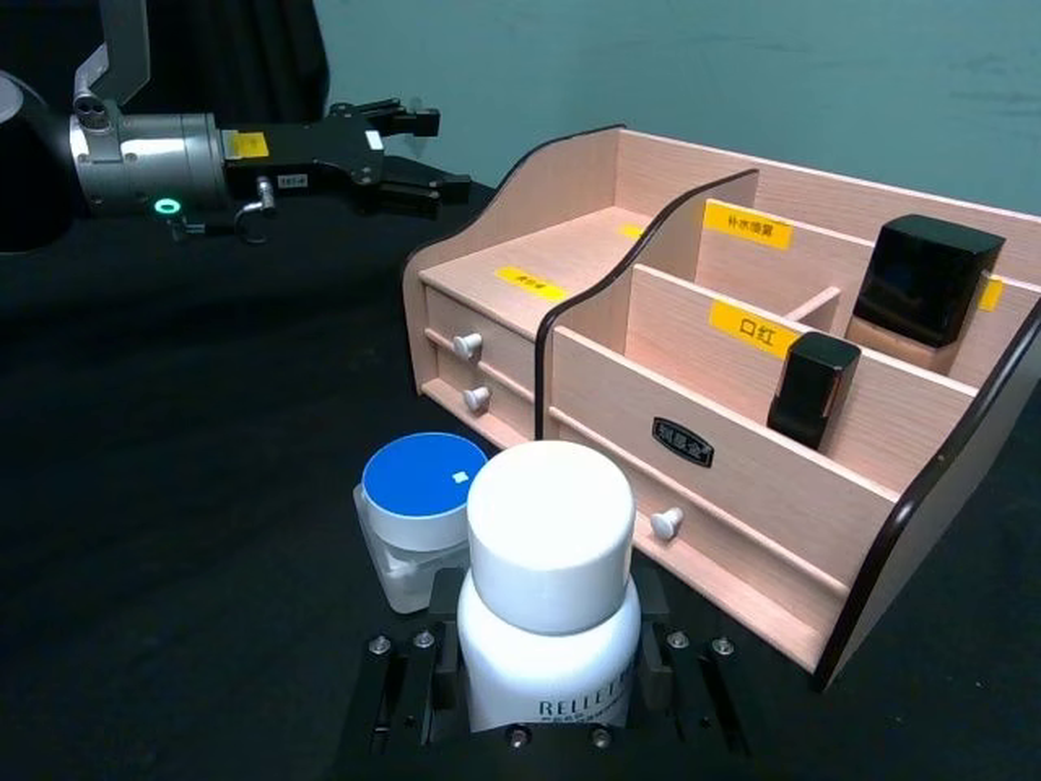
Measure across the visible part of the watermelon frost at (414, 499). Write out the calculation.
Actual size ~ 7.8 cm
Endpoints: (393, 608), (428, 433)
Apparent size = sqrt((428 - 393)**2 + (608 - 433)**2) = 178 px
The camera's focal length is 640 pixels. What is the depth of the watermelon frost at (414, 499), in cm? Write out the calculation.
Depth = focal length * actual size / apparent size = 640 * 7.8 / 178 = 28.0 cm
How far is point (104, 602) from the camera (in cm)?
28.7
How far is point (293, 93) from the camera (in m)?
0.946
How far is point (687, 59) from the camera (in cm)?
53.0
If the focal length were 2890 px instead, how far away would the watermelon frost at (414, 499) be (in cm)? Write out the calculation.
Depth = focal length * actual size / apparent size = 2890 * 7.8 / 178 = 126.6 cm
